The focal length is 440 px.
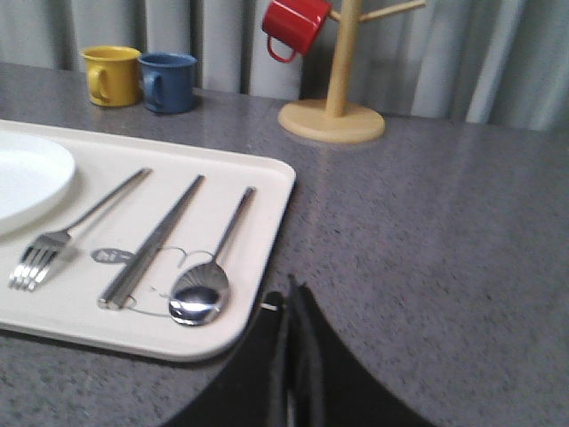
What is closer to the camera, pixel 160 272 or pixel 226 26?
pixel 160 272

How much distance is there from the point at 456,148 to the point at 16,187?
49.4 centimetres

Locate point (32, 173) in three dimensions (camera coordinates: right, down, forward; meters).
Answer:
(-0.232, -0.027, 0.410)

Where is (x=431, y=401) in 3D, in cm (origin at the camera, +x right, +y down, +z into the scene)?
(8.2, 10.8, 24.1)

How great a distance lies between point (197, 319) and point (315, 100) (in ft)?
1.489

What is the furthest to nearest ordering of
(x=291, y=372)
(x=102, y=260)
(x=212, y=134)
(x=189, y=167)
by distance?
1. (x=212, y=134)
2. (x=189, y=167)
3. (x=102, y=260)
4. (x=291, y=372)

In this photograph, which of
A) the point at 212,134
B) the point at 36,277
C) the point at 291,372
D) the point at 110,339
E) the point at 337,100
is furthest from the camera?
the point at 337,100

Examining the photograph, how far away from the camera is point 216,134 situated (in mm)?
541

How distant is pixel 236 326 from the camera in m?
0.259

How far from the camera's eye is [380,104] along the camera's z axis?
0.689m

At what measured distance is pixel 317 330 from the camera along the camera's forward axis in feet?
0.297

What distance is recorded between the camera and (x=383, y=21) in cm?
63.7

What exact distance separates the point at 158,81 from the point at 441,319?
44.4 cm

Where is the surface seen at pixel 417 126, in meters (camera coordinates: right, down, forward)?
(0.193, -0.109, 0.625)

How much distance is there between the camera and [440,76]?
641 millimetres

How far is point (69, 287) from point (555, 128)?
68.1cm

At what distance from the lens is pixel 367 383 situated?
2.84 inches

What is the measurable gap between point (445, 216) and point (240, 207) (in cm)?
19.2

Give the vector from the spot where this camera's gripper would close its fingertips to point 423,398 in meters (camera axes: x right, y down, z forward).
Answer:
(0.075, 0.075, 0.126)

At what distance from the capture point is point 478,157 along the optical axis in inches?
21.42

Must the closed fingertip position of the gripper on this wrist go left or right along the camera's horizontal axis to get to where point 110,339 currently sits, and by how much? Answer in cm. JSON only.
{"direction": "left", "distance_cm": 9.7}

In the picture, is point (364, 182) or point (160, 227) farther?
point (364, 182)

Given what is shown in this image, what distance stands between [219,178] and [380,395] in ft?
1.254

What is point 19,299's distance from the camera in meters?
0.279

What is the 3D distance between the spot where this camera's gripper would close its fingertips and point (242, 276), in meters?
0.203

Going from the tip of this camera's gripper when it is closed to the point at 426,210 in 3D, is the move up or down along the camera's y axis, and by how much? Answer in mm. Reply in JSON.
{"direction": "up", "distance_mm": 25}

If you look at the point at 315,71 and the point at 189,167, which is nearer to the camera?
the point at 189,167
